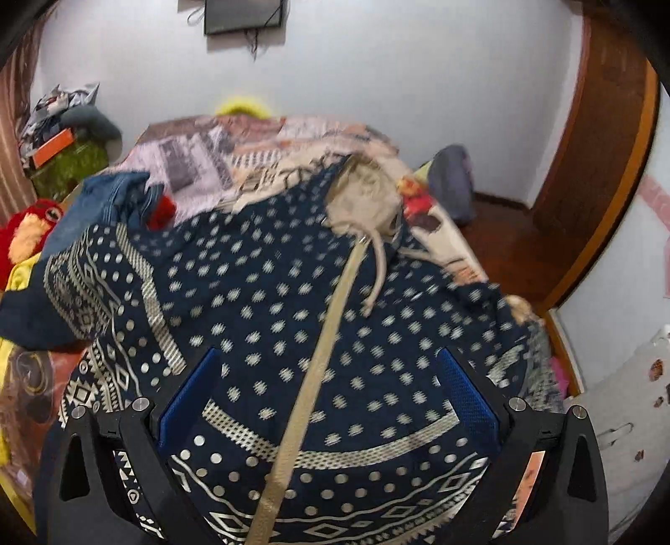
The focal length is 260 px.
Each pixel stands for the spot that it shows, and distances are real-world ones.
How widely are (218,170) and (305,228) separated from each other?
335mm

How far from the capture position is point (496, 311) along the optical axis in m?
0.25

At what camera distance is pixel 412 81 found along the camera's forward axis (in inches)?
40.50

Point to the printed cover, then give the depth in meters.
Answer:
(251,138), 0.580 meters

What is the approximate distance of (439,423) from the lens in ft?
0.64

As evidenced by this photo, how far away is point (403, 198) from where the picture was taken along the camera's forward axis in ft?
1.60

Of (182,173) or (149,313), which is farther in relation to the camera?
(182,173)

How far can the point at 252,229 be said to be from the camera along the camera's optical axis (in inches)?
11.63

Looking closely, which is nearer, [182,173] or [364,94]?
[182,173]

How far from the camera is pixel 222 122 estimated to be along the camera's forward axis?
57.5 centimetres

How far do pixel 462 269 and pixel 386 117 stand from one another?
1.22 m

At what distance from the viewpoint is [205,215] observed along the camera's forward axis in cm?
30.6

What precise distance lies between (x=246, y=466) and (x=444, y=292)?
0.27m

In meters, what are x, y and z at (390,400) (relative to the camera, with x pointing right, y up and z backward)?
(0.059, -0.114, -0.215)

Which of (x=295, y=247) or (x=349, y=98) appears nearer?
(x=295, y=247)

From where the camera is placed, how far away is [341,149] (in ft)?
1.73

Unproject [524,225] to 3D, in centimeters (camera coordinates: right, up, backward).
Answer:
(143.7, 37.5, -145.5)

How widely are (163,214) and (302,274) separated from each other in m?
0.29
